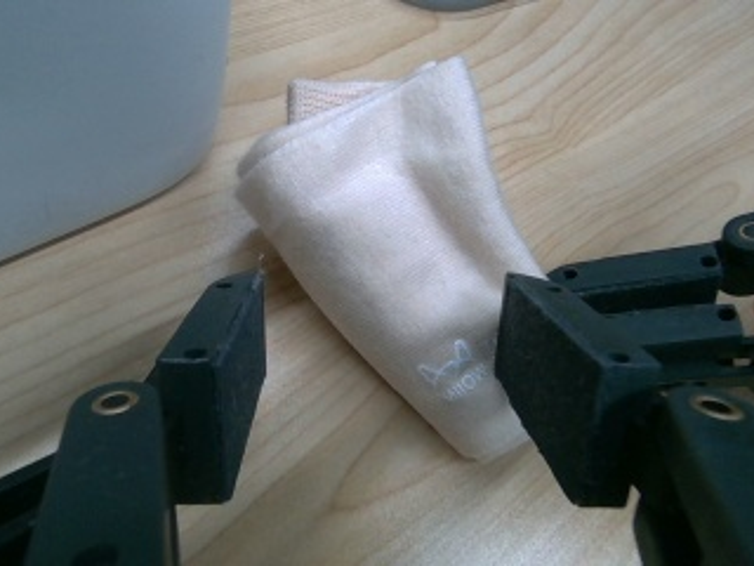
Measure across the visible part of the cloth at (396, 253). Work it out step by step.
Physical span ≈ 8.9 cm
Endpoints: (335, 84), (470, 456)
Apparent span = √((470 - 335)² + (456 - 84)²) = 396 px
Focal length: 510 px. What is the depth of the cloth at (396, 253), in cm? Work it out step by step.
Distance = focal length · physical span / apparent span = 510 · 8.9 / 396 = 11.5 cm
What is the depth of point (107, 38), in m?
0.085
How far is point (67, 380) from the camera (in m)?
0.112
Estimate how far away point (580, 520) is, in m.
0.123
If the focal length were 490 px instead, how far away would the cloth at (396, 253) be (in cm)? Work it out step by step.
Distance = focal length · physical span / apparent span = 490 · 8.9 / 396 = 11.0 cm
